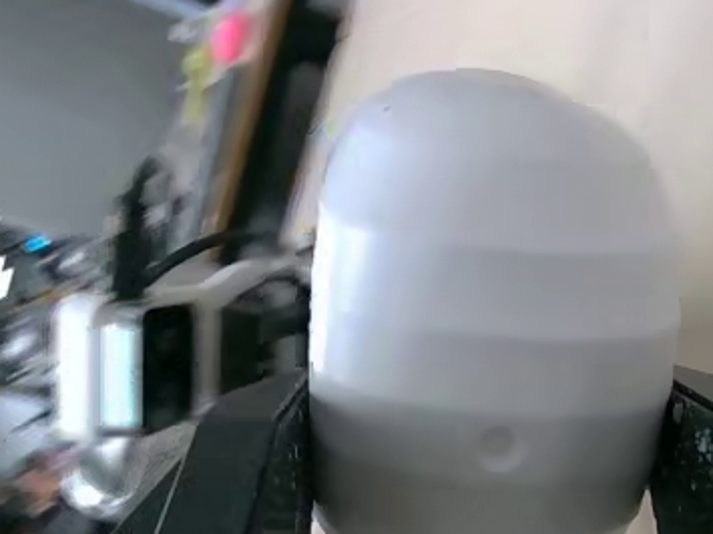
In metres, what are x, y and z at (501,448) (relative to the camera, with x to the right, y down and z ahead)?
(0.014, 0.018, 0.077)

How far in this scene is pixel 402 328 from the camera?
0.078 meters

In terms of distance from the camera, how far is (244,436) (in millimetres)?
77

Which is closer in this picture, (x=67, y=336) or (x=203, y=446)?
(x=203, y=446)

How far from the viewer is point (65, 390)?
0.790 feet

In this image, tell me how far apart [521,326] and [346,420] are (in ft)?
0.070

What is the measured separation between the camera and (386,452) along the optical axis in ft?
0.263

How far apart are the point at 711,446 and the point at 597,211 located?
0.084ft

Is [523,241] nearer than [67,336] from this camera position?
Yes

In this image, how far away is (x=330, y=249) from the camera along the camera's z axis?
0.280 feet

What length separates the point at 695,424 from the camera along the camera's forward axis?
0.256ft

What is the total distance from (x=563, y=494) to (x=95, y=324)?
0.185 metres

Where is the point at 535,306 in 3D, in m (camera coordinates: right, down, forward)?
(0.017, 0.004, 0.076)

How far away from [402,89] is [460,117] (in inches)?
0.45

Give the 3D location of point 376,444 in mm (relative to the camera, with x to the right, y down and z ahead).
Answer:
(2, 19, 81)

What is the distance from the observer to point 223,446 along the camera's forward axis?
7.5 centimetres

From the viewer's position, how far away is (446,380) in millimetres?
77

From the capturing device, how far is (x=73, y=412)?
23.8 centimetres

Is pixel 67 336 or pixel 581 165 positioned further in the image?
pixel 67 336
